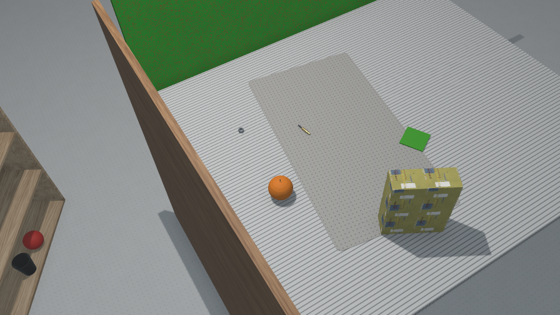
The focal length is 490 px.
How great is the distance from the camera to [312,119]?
5.034 feet

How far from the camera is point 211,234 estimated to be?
1.220 meters

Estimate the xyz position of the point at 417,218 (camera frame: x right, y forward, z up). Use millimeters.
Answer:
(342, 1212, -152)

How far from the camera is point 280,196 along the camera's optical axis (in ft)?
4.308

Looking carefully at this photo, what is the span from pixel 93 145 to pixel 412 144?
1.706 m

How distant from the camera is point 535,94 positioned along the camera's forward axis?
1565 mm

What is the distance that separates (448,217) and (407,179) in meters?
0.180

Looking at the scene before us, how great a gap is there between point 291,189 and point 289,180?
2.7 cm

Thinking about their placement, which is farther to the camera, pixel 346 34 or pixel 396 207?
pixel 346 34

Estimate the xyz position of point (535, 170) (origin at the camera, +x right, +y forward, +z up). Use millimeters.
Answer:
(727, 1380, -38)

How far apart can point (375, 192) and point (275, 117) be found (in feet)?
1.335

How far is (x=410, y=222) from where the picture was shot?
1.225 metres

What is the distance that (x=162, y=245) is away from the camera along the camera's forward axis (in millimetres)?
2120

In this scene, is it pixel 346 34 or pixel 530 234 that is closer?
pixel 530 234

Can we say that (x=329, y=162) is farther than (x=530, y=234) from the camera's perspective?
Yes

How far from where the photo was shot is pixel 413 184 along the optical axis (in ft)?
3.664

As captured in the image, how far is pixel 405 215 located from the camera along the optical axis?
120.1 centimetres

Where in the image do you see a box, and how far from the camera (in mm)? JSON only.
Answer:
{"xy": [419, 200], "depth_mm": 1147}

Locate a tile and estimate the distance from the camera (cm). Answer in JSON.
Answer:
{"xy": [415, 139], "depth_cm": 146.3}
